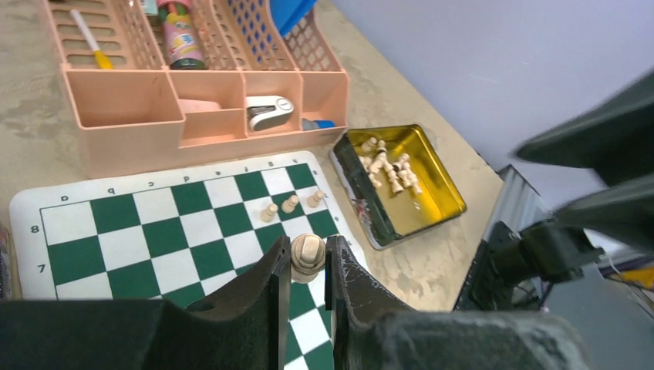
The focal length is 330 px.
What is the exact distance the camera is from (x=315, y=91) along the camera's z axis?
481 mm

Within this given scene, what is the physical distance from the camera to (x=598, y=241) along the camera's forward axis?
0.434 meters

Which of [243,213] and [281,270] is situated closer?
[281,270]

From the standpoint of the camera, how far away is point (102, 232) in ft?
1.020

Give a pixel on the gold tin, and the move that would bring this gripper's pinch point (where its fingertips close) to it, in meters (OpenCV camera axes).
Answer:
(359, 208), offset (0.046, 0.004, 0.320)

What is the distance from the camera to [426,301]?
462 mm

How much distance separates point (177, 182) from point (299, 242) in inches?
11.39

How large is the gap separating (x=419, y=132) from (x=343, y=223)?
227mm

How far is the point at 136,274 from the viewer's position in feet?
1.012

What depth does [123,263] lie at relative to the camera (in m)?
0.308

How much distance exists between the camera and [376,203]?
0.437m

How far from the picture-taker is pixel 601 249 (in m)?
0.433

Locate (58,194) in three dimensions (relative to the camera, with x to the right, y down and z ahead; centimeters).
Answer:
(-25.7, 0.6, 30.8)

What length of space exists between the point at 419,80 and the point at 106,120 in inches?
24.93

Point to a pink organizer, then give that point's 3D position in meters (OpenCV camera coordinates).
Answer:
(131, 147), at (-0.189, -0.038, 0.310)

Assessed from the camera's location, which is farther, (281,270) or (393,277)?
(393,277)

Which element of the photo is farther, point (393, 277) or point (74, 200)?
point (393, 277)

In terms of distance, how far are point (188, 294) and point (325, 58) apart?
0.373m

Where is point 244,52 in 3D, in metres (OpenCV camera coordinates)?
(-0.137, -0.210, 0.512)

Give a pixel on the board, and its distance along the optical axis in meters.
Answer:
(154, 231), 0.334 meters

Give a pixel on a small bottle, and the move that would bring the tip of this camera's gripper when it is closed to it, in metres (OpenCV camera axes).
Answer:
(181, 42), offset (-0.178, -0.204, 0.257)

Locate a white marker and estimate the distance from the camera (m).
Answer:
(86, 35), 0.387 m
